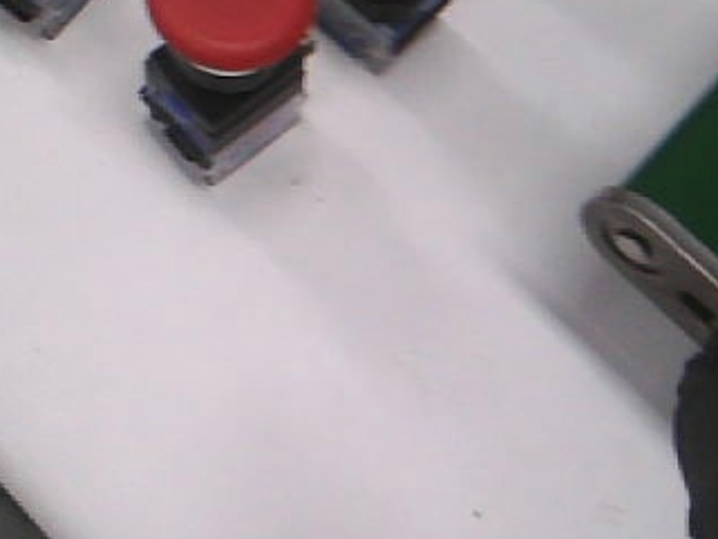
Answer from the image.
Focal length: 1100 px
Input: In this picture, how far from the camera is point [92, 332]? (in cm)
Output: 28.9 centimeters
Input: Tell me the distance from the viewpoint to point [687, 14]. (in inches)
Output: 13.4 inches
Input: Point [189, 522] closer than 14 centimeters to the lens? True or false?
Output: false
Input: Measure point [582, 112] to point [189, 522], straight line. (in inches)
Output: 6.3 inches
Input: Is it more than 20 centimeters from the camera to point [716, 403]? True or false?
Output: false
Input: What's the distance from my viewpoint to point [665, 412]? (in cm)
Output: 30.6 centimeters
